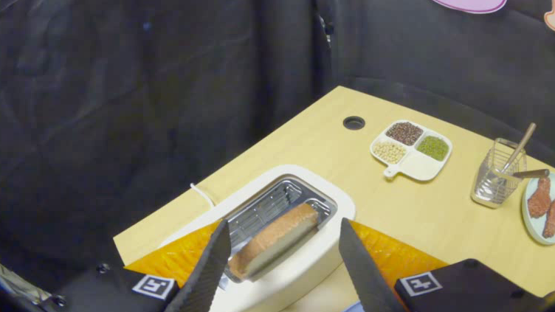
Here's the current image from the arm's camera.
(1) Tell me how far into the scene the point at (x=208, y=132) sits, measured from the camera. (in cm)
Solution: 64.1 centimetres
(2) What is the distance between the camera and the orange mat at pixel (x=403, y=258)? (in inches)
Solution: 3.6 inches
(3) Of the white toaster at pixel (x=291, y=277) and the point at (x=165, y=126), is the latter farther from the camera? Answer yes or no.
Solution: yes
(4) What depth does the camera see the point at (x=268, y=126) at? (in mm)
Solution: 786 millimetres
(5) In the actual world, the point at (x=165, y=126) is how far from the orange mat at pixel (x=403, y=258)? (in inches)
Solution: 22.9 inches
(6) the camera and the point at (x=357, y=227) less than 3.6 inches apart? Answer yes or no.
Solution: no
